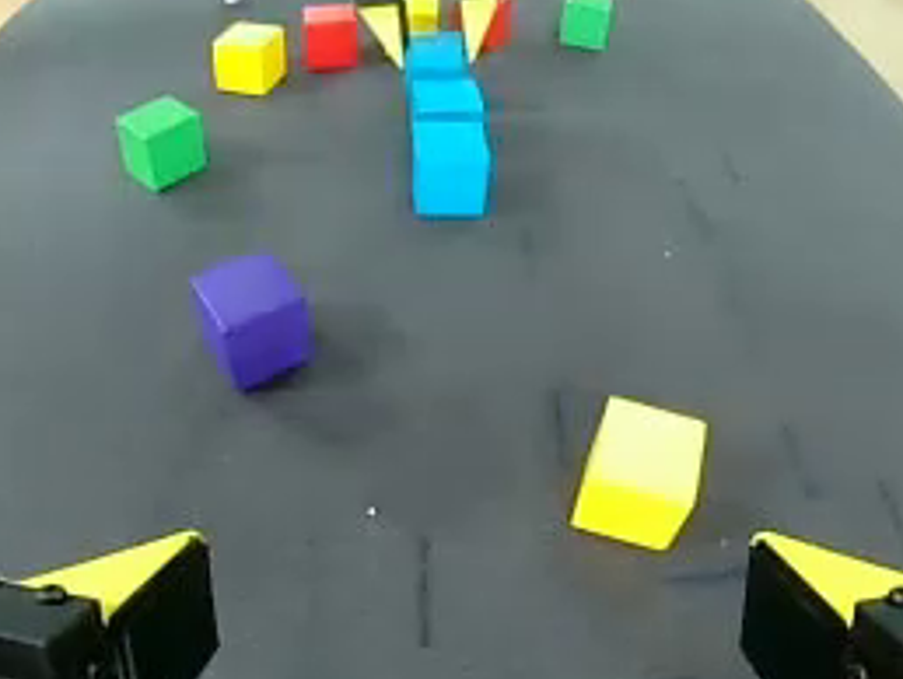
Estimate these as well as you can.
(1) If you swept your eyes down from the top edge of the picture, which of the blue cube at pixel (449, 145) or the yellow cube at pixel (642, 470) would you come to first?
Solution: The blue cube.
(2) Poking the yellow cube at pixel (642, 470) so it drifts toward the green cube at pixel (159, 138): right or left side, as the camera sees it?
Solution: Right.
(3) If the purple cube at pixel (253, 309) got shoved toward the blue cube at pixel (449, 145), would it move to the right from the camera's view?
Solution: Yes.
(4) With image x growing to the right, if the target is the yellow cube at pixel (642, 470) and the gripper is at the purple cube at pixel (253, 309), is the error (target x minus gripper x) negative or positive?
Solution: Positive.
(5) If a tool must reach the blue cube at pixel (449, 145) from the side facing the green cube at pixel (159, 138), is that right or left, from the camera's view?
Solution: Left.
(6) Someone says the blue cube at pixel (449, 145) is nearer to the camera than the yellow cube at pixel (642, 470). Are they right?
Solution: No.
